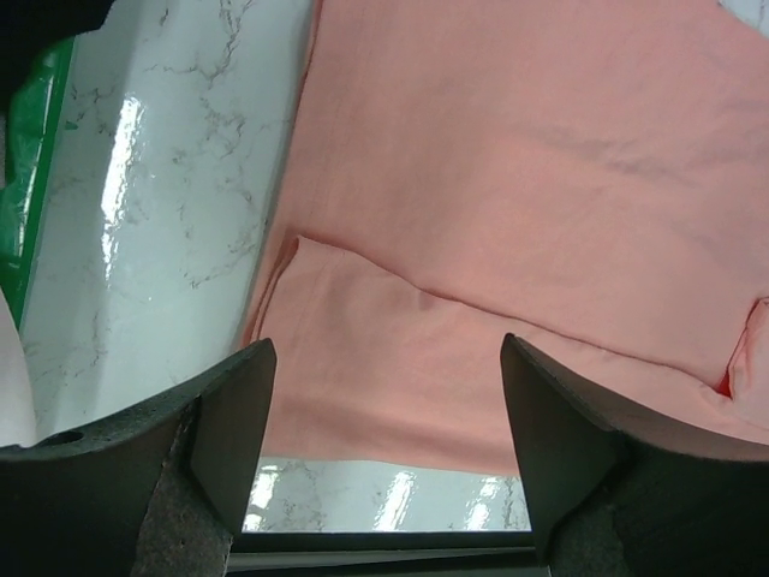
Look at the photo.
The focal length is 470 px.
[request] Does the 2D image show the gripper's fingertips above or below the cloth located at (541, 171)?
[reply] Below.
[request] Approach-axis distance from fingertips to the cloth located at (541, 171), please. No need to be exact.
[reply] 6 inches.
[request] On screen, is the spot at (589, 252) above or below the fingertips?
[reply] Above.
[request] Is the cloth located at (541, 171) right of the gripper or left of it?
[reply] Right.
